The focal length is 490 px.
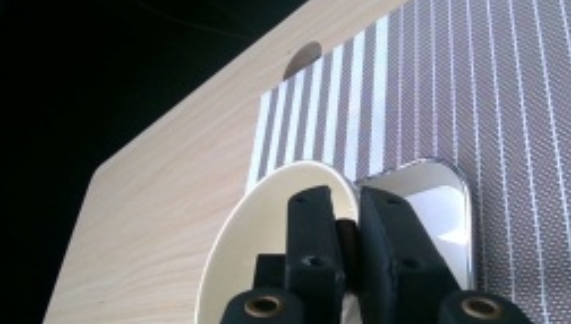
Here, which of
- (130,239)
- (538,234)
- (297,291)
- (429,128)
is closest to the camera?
(297,291)

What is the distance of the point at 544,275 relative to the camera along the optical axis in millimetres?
201

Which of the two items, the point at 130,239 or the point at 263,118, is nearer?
the point at 263,118

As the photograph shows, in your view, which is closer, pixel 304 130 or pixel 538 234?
pixel 538 234

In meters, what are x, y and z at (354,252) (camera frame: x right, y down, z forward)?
(0.015, 0.020, 0.107)

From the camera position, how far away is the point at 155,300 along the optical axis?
47.2 centimetres

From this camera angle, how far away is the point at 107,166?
0.814 m

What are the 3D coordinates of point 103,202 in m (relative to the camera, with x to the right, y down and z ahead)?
(-0.275, 0.062, 0.744)

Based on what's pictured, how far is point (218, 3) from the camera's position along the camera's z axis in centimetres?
170.9

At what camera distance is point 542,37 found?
9.98 inches

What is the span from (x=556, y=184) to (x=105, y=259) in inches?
22.02

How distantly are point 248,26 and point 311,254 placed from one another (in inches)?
70.04

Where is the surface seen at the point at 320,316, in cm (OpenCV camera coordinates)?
(0.6, 2.4, 7.7)

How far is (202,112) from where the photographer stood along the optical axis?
57.7cm

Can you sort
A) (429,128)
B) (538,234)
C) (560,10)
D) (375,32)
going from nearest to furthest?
(538,234) < (560,10) < (429,128) < (375,32)

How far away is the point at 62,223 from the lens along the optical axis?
1333mm

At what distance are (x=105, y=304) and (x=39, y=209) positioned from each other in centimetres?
85.9

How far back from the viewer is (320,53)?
42.4cm

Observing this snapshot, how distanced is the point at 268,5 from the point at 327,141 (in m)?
1.458

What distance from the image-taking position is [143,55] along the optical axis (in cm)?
164.2

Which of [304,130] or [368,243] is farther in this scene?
[304,130]

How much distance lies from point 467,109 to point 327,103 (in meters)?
0.132

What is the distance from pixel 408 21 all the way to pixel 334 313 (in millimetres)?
305
